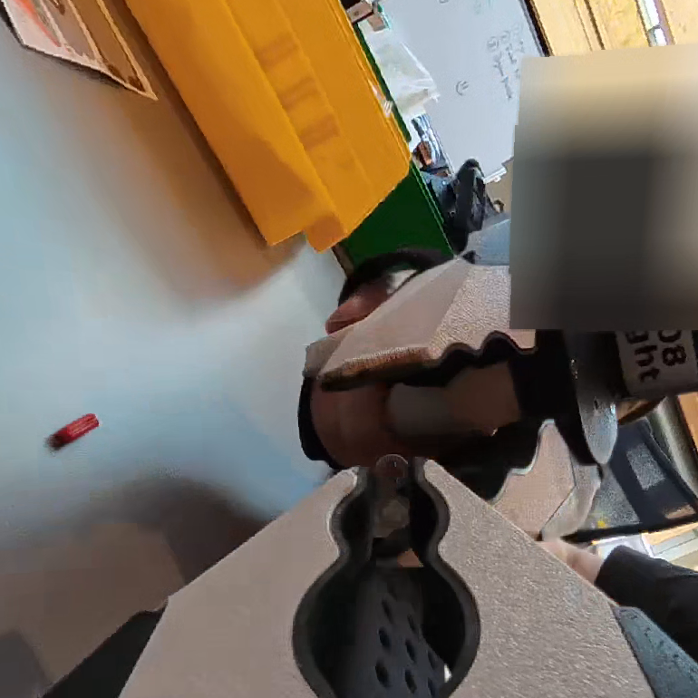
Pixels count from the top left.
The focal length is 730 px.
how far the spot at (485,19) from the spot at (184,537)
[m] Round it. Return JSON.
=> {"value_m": 3.99}
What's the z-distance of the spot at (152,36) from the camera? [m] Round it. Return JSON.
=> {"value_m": 0.49}
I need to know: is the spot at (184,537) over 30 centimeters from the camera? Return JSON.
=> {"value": false}
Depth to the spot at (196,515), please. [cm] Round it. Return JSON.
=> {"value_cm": 24}
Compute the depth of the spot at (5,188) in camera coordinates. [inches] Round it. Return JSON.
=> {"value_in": 10}
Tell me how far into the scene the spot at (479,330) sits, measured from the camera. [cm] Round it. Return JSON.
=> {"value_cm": 19}
